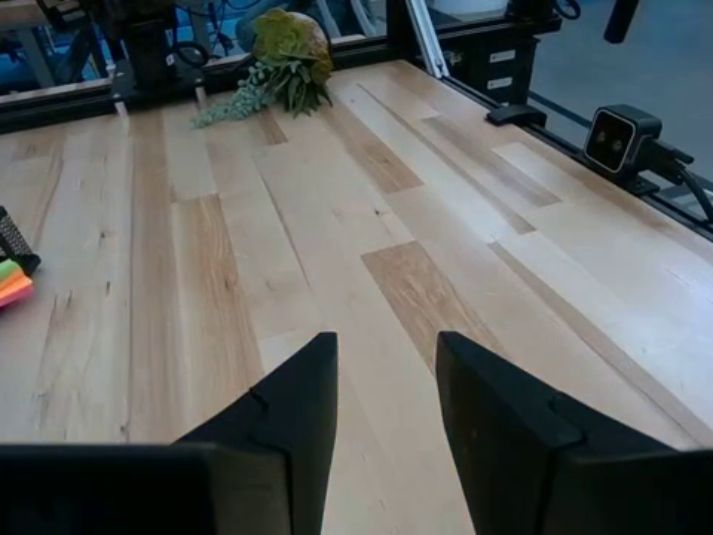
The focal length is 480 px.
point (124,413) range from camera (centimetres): 26
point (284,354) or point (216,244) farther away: point (216,244)
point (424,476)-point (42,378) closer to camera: point (424,476)
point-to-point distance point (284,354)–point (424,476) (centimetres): 11
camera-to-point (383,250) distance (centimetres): 36
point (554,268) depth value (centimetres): 33
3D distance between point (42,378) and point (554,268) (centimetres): 34
